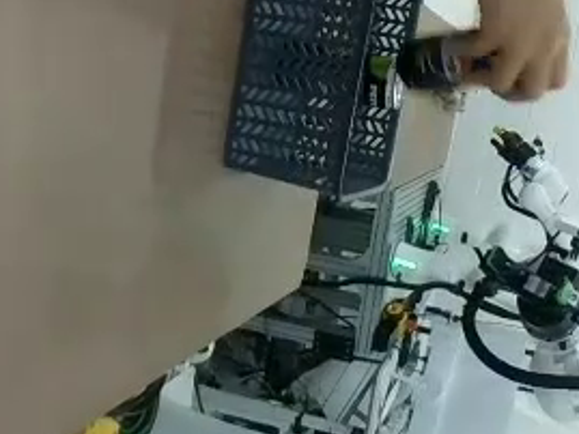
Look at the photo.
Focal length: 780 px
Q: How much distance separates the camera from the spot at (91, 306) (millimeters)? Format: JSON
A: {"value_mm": 593}
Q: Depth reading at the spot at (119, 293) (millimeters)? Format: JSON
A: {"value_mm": 636}
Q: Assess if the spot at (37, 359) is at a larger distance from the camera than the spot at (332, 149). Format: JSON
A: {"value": false}
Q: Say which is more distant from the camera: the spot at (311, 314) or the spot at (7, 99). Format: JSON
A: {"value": "spot at (311, 314)"}
